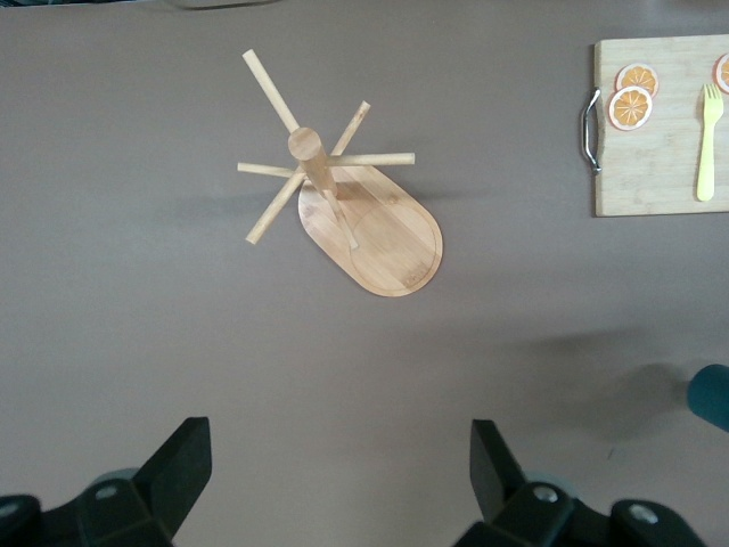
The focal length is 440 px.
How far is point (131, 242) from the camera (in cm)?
61.1
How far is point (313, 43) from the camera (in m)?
0.600
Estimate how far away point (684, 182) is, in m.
0.611
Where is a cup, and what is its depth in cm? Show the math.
Position in the image: (712, 396)
Edge pixels: (707, 366), (707, 422)
Size in the image = 422 - 366 = 56 px
Physical size: about 7.7 cm
Distance from the camera = focal length * physical size / size in the image = 440 * 7.7 / 56 = 60.5 cm
